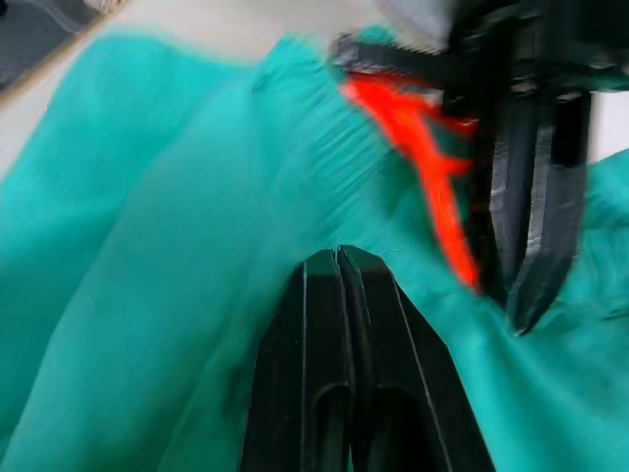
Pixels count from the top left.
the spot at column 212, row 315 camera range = 0.075 metres.
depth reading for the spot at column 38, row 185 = 0.085 metres.
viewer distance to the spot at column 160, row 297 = 0.073 metres.
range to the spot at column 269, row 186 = 0.096 metres.
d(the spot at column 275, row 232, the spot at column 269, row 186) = 0.012 metres.
